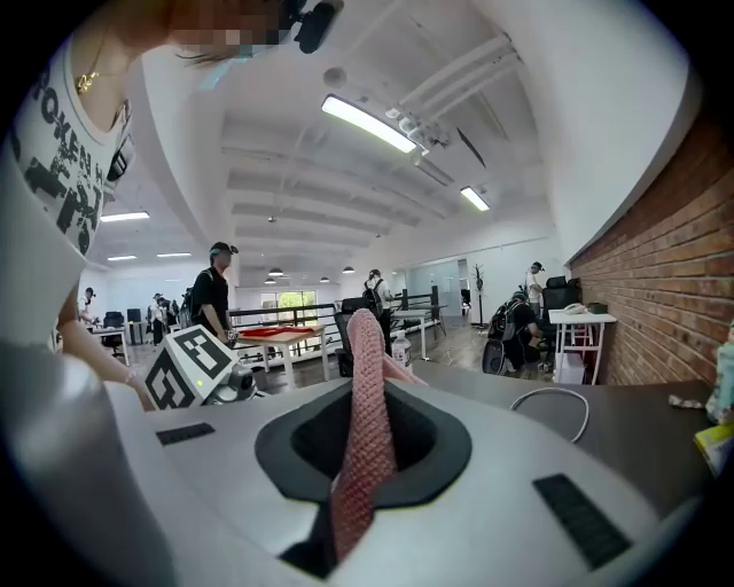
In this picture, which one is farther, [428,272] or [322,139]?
[428,272]

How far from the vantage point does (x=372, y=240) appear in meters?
5.96

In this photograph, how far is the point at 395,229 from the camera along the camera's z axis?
5.92 meters

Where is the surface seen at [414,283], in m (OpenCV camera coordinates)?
(1.495, -0.253, 5.745)

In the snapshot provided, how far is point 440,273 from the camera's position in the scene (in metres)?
5.44

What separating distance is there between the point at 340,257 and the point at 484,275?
14.783 feet

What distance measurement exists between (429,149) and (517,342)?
2678 mm

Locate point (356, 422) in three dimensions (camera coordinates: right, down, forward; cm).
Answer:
(-0.7, 6.4, 7.2)

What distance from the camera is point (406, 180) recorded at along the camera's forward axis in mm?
3303

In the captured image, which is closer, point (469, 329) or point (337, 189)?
point (337, 189)

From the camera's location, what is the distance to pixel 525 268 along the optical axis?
11.161 ft

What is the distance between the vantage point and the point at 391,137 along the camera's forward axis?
158.9 centimetres

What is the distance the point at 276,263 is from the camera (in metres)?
5.22

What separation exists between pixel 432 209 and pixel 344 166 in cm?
268.5

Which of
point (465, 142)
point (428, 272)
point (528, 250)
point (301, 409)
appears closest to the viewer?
point (301, 409)

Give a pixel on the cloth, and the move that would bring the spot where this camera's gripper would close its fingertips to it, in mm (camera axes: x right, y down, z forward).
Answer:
[364,412], offset (4, 6, -32)

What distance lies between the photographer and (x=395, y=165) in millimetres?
2761

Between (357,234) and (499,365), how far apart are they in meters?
5.22
